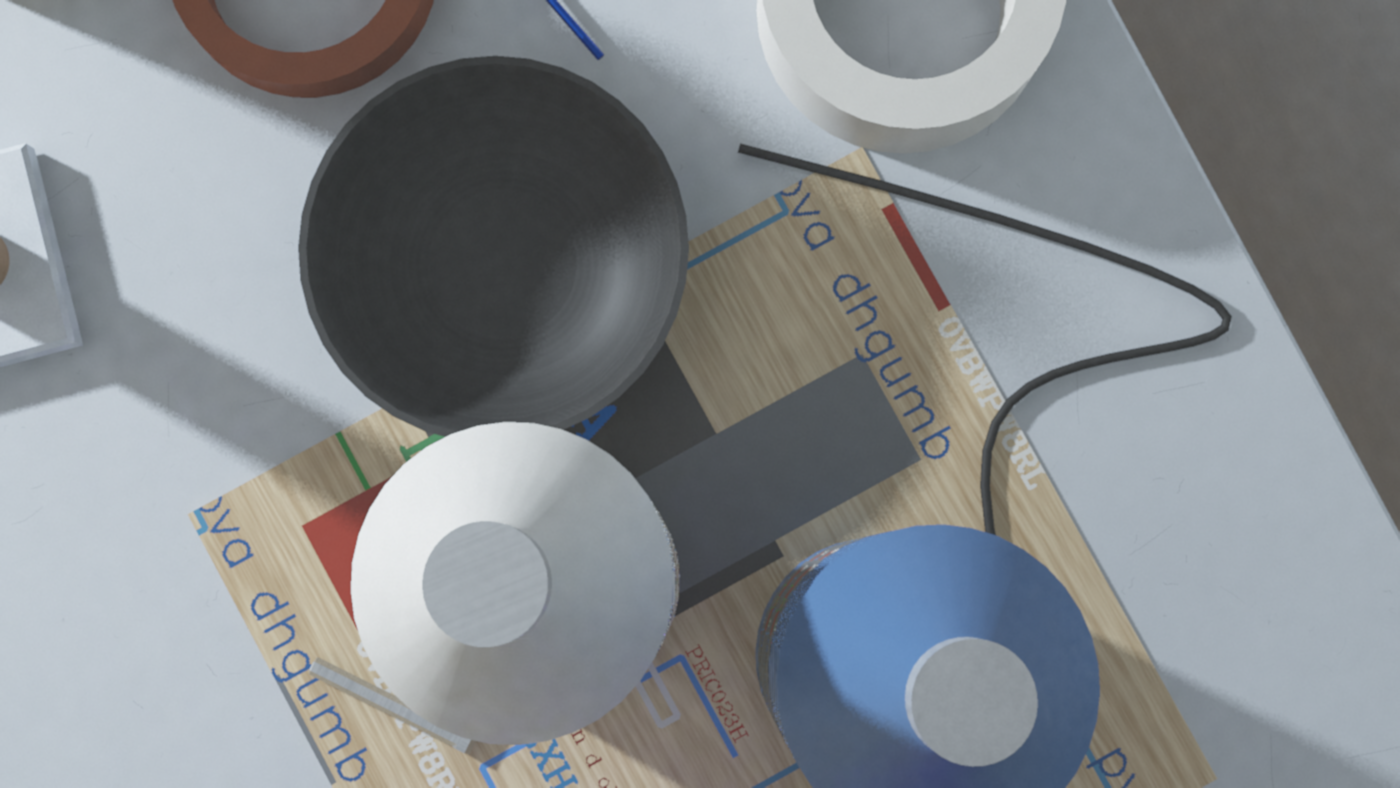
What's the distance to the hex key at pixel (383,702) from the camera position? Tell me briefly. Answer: Somewhere near 83.0 centimeters.
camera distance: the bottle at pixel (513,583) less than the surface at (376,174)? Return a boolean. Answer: True
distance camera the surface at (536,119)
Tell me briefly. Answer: About 83.7 centimeters from the camera.
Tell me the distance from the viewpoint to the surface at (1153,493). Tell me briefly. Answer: 84.5 centimeters from the camera.
